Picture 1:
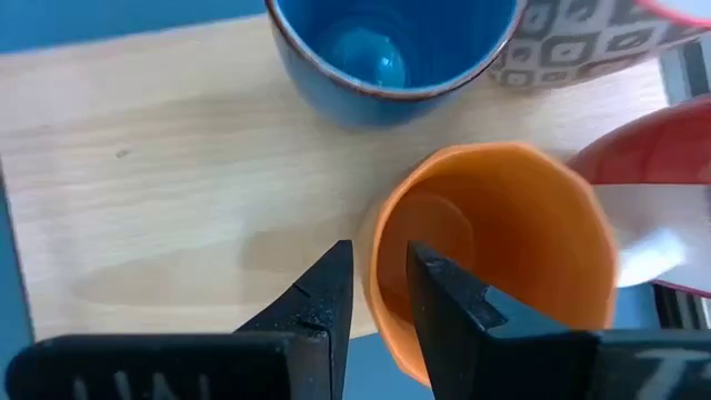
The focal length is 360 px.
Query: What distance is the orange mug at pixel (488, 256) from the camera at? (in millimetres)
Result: 194
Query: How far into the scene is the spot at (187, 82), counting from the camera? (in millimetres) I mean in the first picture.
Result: 206
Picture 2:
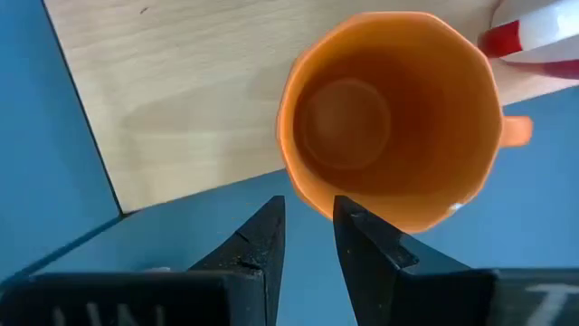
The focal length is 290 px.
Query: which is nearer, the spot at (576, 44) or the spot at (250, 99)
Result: spot at (576, 44)
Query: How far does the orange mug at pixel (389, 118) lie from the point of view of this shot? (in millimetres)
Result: 203
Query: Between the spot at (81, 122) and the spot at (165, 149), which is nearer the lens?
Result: spot at (165, 149)
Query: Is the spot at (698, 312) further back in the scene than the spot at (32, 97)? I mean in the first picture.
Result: yes
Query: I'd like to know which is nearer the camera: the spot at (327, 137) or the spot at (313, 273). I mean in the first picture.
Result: spot at (313, 273)
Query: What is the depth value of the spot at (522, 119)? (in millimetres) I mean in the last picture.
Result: 125
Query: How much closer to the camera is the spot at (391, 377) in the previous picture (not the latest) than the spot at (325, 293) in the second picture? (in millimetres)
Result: 58
